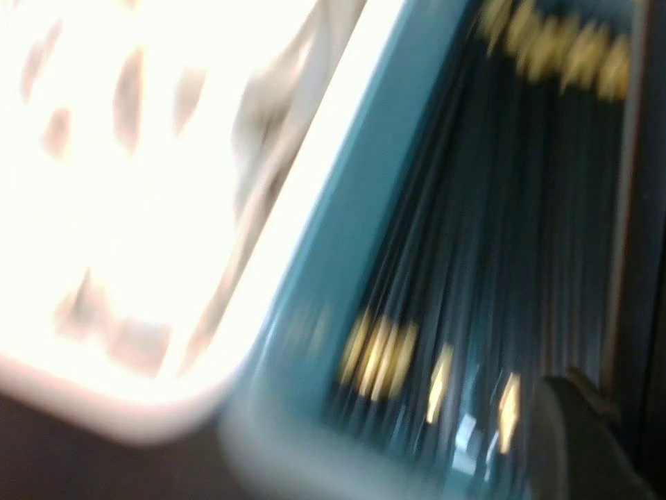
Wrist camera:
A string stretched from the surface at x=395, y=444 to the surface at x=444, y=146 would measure 163 mm.
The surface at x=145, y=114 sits 268 mm from the camera.
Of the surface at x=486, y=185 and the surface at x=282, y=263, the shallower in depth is the surface at x=282, y=263.
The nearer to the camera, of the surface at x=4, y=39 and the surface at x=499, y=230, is the surface at x=4, y=39.
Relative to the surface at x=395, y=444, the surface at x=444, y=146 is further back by 48 mm.
